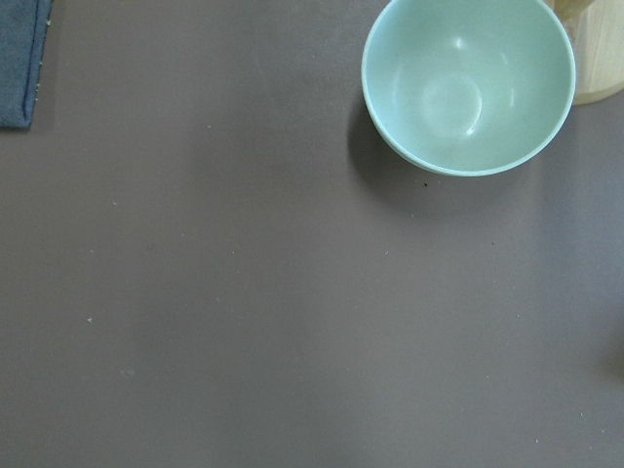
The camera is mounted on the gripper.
Looking at this photo, what's the depth of the spot at (577, 450)?
A: 12.6 inches
B: 4.3 inches
C: 7.4 inches
Answer:
A: 12.6 inches
What's the depth to the spot at (186, 349)?
A: 13.1 inches
B: 6.6 inches
Answer:
A: 13.1 inches
Find the depth of the spot at (592, 66).
A: 13.1 inches
B: 26.9 inches
Answer:
A: 13.1 inches
what is distance of the spot at (71, 190) to the camera
A: 8.5 inches
B: 13.6 inches
C: 5.3 inches
D: 3.3 inches
Answer:
B: 13.6 inches
So how far away from us is the spot at (365, 150) in this picture?
A: 9.3 inches
B: 13.4 inches
Answer:
B: 13.4 inches
Check whether the distance from the camera to the spot at (348, 220) exceeds 25 inches.
A: No
B: Yes
Answer:
A: No
Checking: how far is the spot at (71, 190) from the spot at (577, 450)?
A: 11.6 inches
B: 16.5 inches
Answer:
B: 16.5 inches
